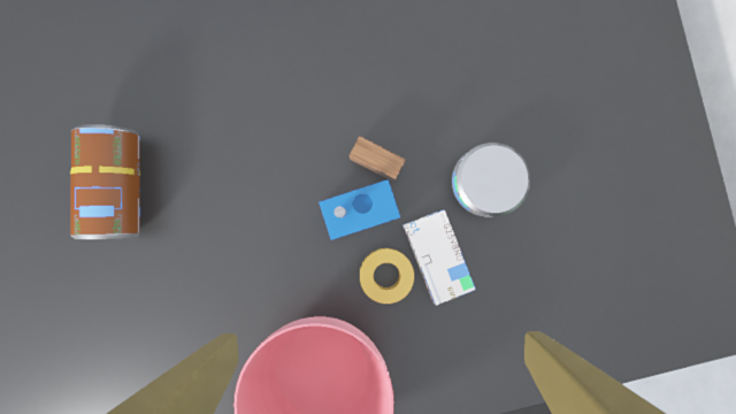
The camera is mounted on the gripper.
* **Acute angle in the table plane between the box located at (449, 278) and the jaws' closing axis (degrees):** 70 deg
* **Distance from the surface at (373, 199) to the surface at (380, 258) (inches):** 2.7 inches
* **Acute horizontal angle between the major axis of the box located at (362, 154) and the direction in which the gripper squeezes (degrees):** 28 deg
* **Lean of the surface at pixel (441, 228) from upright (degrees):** 90 deg
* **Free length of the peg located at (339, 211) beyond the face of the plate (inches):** 2.2 inches
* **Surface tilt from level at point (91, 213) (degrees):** 5 deg
